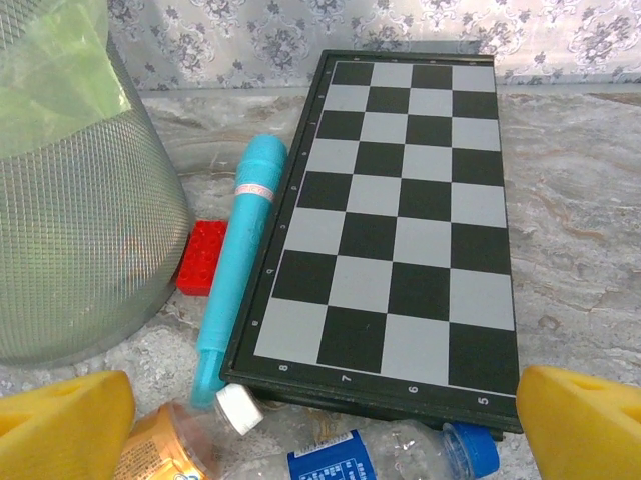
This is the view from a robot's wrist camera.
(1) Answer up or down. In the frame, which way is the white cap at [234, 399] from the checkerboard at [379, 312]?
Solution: down
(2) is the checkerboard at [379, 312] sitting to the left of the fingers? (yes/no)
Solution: no
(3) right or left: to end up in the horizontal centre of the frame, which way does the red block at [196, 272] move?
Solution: right
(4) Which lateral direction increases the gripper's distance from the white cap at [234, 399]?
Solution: right
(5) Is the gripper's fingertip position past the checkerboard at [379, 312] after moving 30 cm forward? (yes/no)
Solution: yes
